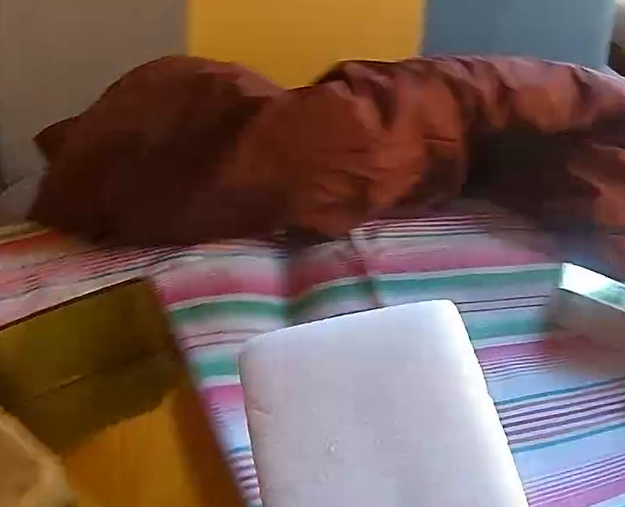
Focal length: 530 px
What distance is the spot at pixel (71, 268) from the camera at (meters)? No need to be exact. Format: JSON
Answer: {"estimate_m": 0.35}
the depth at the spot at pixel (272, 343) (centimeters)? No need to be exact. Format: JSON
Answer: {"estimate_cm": 13}
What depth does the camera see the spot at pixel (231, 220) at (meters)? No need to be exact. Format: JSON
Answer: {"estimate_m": 0.33}
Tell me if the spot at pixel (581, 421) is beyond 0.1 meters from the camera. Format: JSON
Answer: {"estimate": true}
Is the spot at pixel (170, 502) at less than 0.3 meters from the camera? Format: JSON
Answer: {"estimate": true}
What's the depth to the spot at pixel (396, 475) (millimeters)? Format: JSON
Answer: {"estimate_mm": 101}
